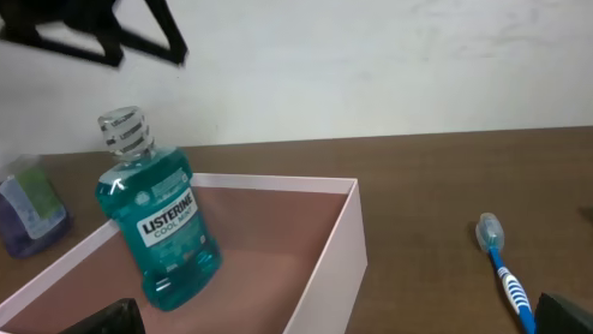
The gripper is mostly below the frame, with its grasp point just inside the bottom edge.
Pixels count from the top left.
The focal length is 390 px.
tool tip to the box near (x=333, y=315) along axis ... 0.13 meters
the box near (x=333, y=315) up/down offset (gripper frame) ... 0.13 meters down
